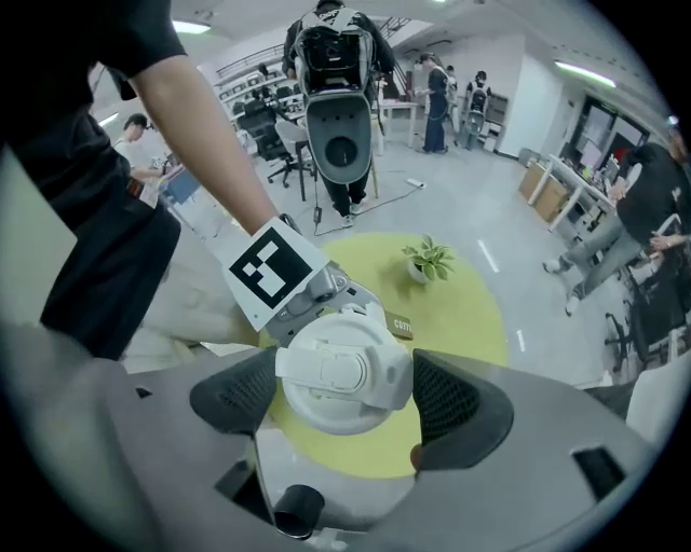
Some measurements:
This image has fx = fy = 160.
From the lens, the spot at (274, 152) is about 1609 mm away.
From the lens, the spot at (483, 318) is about 269 mm away.
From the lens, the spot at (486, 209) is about 1355 mm away.
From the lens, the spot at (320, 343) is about 104 mm away.
